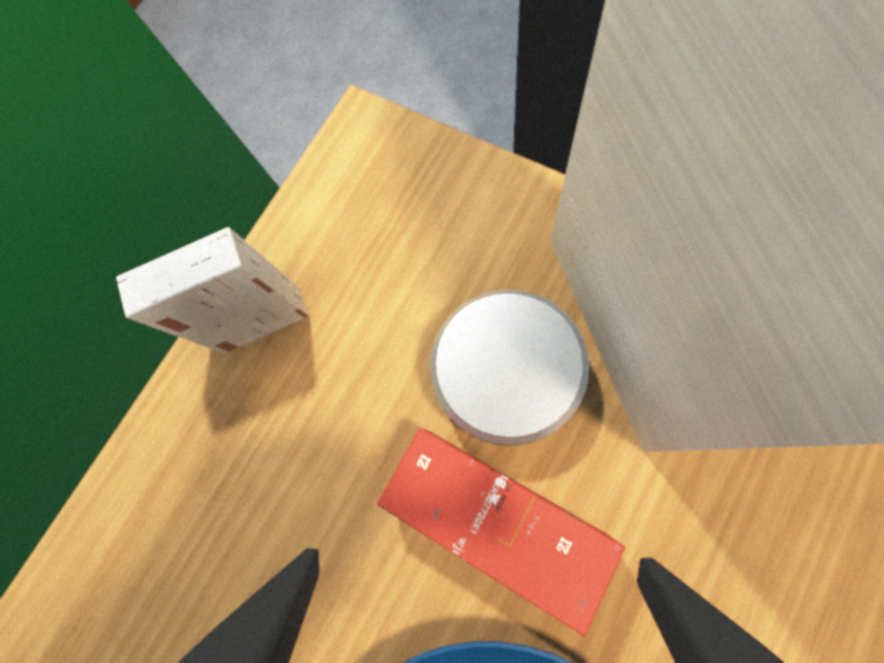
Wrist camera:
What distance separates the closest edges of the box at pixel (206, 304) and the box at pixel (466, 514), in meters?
0.109 m
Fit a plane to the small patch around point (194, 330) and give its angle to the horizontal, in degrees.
90 degrees
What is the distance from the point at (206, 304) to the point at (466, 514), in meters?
0.170 m
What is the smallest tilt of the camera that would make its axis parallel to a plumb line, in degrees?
16 degrees
